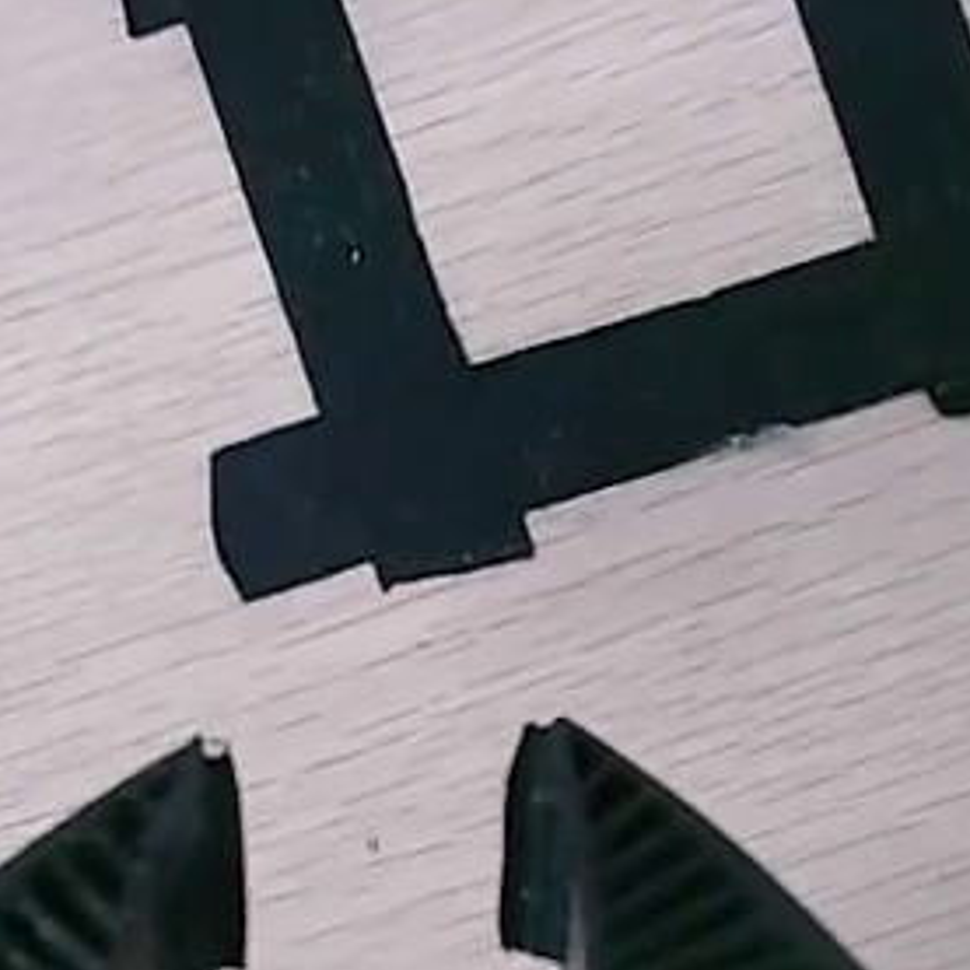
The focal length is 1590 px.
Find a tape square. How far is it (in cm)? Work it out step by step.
Position in the image: (618, 117)
Endpoints: (402, 171), (804, 37)
Size in the image = sqrt((804 - 402)**2 + (171 - 37)**2) = 424 px
Real size ~ 5.0 cm
Distance = focal length * real size / size in the image = 1590 * 5.0 / 424 = 18.8 cm
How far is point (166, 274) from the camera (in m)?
0.190
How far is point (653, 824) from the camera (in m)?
0.120
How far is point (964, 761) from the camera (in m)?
0.184
